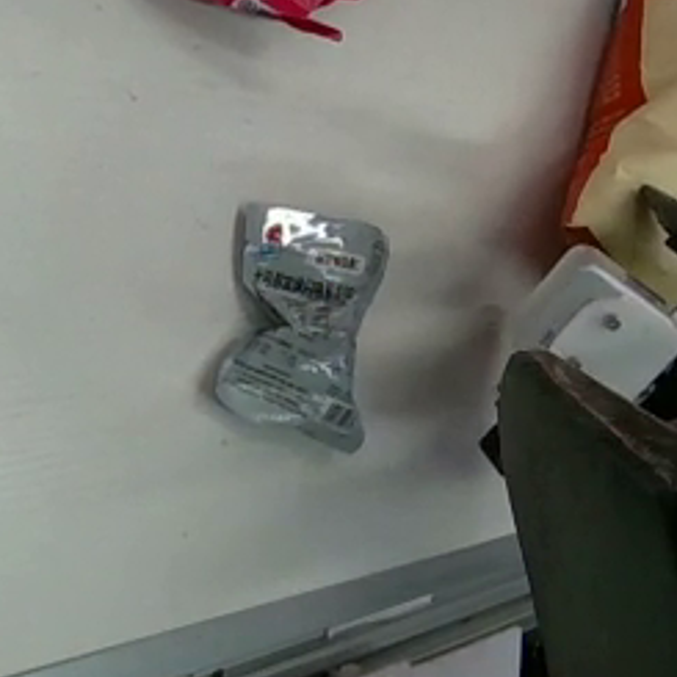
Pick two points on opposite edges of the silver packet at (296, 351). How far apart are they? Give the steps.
Real size: about 8.7 cm
Edge pixels: (286, 427), (315, 214)
Apparent size = sqrt((315 - 286)^2 + (427 - 214)^2) = 215 px
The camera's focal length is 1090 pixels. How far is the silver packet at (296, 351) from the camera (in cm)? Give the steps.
Distance = focal length * real size / apparent size = 1090 * 8.7 / 215 = 44.1 cm
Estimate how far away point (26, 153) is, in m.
0.36
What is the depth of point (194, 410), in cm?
41.8
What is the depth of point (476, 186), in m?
0.54
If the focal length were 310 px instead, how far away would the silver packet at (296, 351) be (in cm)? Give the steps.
Distance = focal length * real size / apparent size = 310 * 8.7 / 215 = 12.5 cm
